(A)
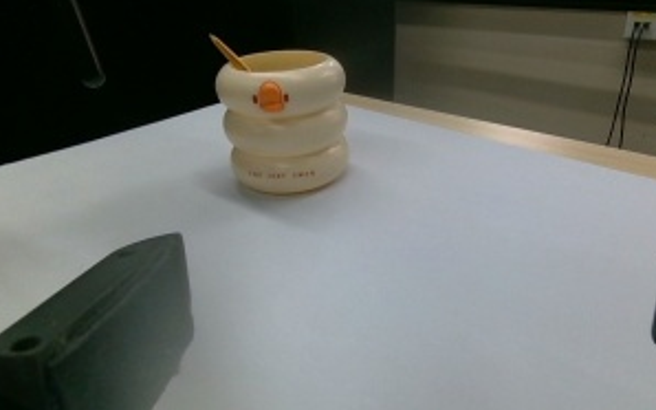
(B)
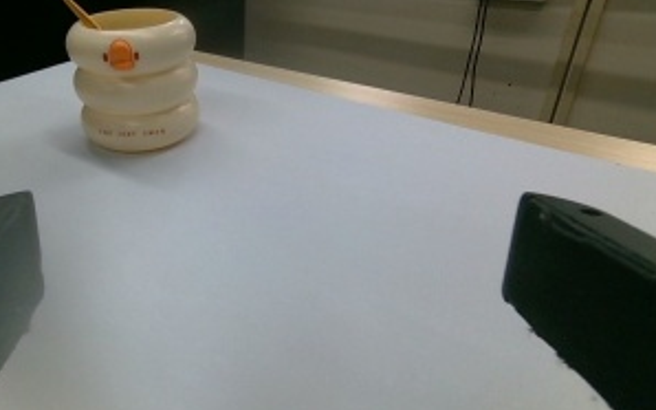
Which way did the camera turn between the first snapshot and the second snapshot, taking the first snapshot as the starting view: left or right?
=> right
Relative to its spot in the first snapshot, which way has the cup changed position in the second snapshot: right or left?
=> left
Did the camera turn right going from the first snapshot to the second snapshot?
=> yes
